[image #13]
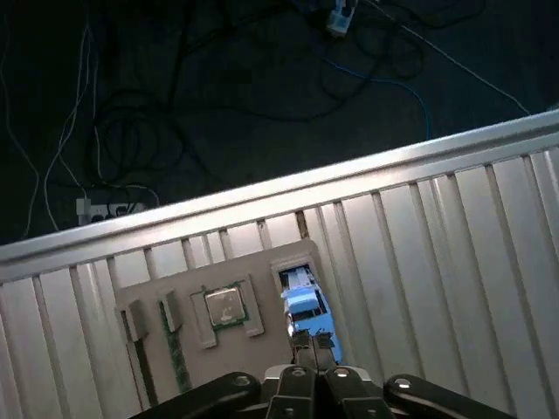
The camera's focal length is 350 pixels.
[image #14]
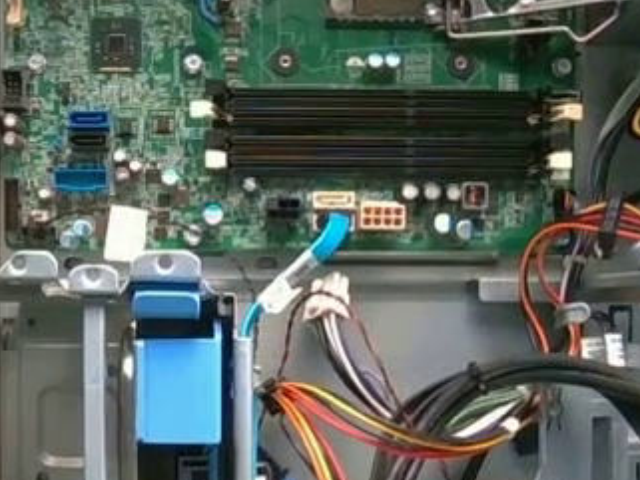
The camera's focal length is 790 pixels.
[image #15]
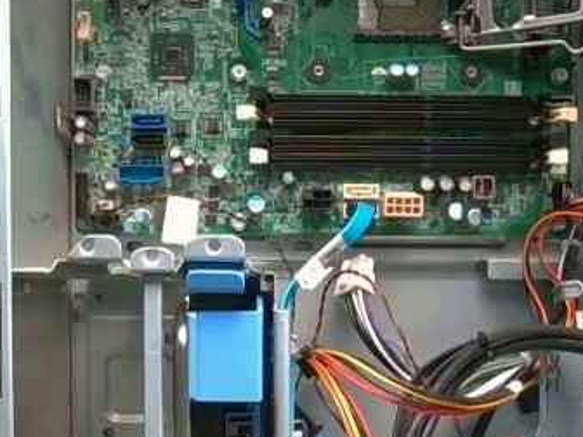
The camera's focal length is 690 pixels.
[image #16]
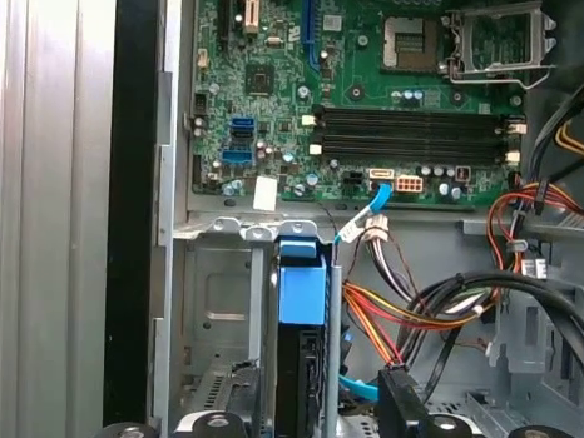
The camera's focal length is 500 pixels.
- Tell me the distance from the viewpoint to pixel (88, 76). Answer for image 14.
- Approx. 334 mm
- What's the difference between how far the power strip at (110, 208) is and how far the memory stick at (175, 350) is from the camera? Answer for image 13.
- Approx. 858 mm
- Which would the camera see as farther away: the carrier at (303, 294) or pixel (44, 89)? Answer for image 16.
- Pixel (44, 89)
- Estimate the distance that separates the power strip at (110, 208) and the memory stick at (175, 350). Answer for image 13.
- Approx. 996 mm
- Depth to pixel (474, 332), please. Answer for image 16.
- Approx. 388 mm
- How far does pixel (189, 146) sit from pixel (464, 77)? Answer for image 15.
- Approx. 139 mm
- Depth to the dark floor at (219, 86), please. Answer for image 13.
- Approx. 1179 mm
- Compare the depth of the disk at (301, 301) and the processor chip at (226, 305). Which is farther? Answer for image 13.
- The processor chip
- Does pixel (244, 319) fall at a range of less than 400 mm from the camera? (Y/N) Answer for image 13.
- Y
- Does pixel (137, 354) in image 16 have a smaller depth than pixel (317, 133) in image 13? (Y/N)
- Y
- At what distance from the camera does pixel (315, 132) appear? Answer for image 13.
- Approx. 1175 mm
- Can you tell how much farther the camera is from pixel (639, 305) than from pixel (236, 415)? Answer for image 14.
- Approx. 104 mm
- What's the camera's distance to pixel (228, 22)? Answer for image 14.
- Approx. 344 mm
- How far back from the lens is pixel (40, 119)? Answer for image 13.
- Approx. 1218 mm
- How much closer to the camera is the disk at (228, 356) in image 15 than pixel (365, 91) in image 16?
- 172 mm
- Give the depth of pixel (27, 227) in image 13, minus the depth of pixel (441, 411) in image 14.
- 914 mm
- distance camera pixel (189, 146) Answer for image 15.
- Approx. 341 mm
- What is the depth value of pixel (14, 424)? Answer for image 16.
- Approx. 388 mm
